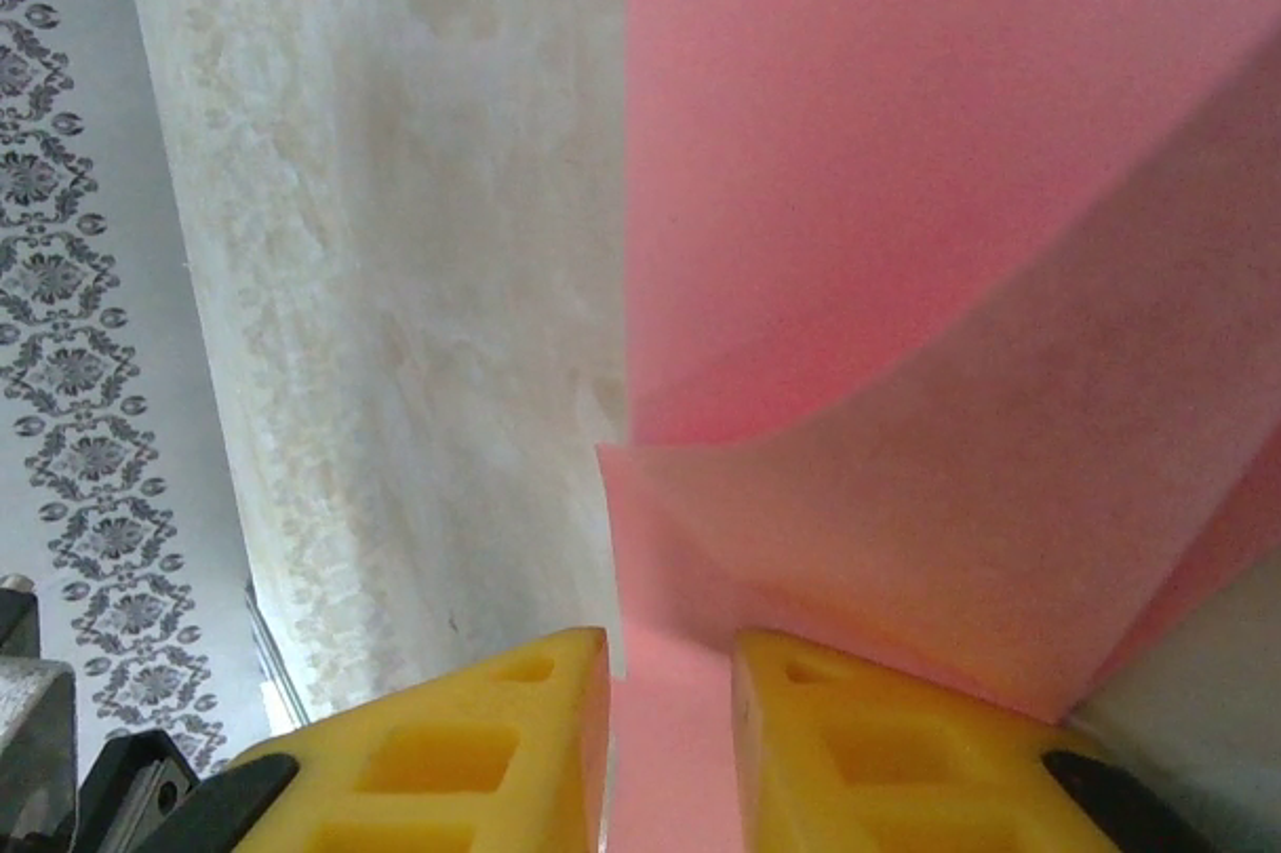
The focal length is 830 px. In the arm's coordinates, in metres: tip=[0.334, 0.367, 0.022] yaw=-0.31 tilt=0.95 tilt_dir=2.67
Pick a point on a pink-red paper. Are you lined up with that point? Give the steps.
Pink-red paper: pixel (984, 394)
Where the gripper would land if lowered straight down: (732, 643)
Gap right in the image ≈ 0.027 m
Gap up in the image ≈ 0.038 m
Image right, in the arm's axes = (cos(yaw), sin(yaw)) = (cos(-0.31), sin(-0.31)) = (0.952, -0.305)
Image up, in the arm's axes = (-sin(yaw), cos(yaw)) = (0.305, 0.952)
Move = gap right × image right + gap up × image up = 0.027 × (0.952, -0.305) + 0.038 × (0.305, 0.952) = (0.037, 0.028) m
Goal = tip + move = (0.334, 0.367) + (0.037, 0.028) = (0.371, 0.395) m
Distance to move = √(0.037² + 0.028²) = 0.046 m
Lined up (within 0.02 m)? 0.046 ≥ 0.02, so no
